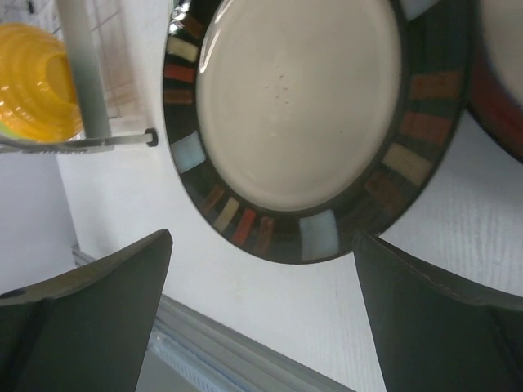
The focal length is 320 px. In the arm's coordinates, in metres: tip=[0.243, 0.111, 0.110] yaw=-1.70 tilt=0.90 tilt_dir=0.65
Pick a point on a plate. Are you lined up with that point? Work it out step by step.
Plate: pixel (313, 113)
Going straight down, the gripper lands at: (326, 208)
Error right in the picture ≈ -0.019 m
Error up in the picture ≈ 0.054 m
Picture right, in the arm's axes = (cos(yaw), sin(yaw)) = (cos(-1.70), sin(-1.70)) = (-0.129, -0.992)
Picture up, in the arm's axes = (-sin(yaw), cos(yaw)) = (0.992, -0.129)
Move = error right · picture right + error up · picture up = -0.019 · (-0.129, -0.992) + 0.054 · (0.992, -0.129) = (0.056, 0.012) m
Target = tip + move = (0.243, 0.111) + (0.056, 0.012) = (0.299, 0.123) m
Distance to move = √(0.056² + 0.012²) = 0.057 m
Lined up (within 0.02 m)? 0.057 ≥ 0.02, so no
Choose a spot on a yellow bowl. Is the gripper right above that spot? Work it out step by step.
Yellow bowl: pixel (38, 106)
Going straight down, the gripper lands at: (326, 208)
Error right in the picture ≈ -0.307 m
Error up in the picture ≈ 0.059 m
Picture right, in the arm's axes = (cos(yaw), sin(yaw)) = (cos(-1.70), sin(-1.70)) = (-0.129, -0.992)
Picture up, in the arm's axes = (-sin(yaw), cos(yaw)) = (0.992, -0.129)
Move = error right · picture right + error up · picture up = -0.307 · (-0.129, -0.992) + 0.059 · (0.992, -0.129) = (0.098, 0.297) m
Target = tip + move = (0.243, 0.111) + (0.098, 0.297) = (0.341, 0.408) m
Distance to move = √(0.098² + 0.297²) = 0.313 m
Lined up (within 0.02 m)? 0.313 ≥ 0.02, so no
